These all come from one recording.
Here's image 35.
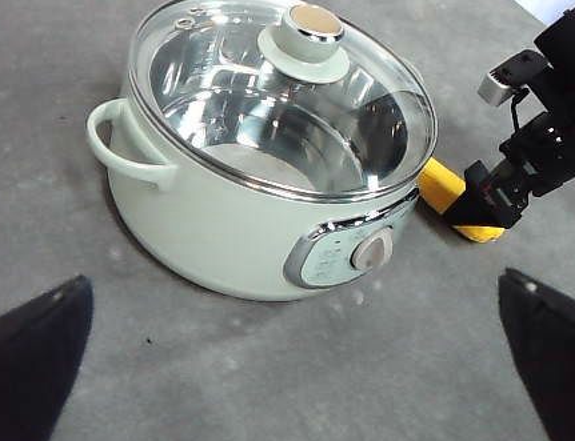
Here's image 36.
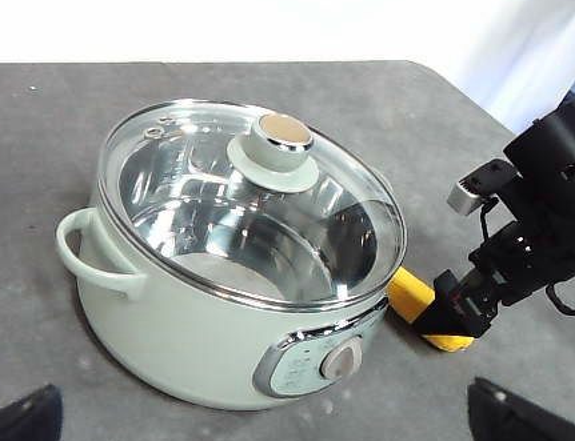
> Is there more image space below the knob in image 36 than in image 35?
no
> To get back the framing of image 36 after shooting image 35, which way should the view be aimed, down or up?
up
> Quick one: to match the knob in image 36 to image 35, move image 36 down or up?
up
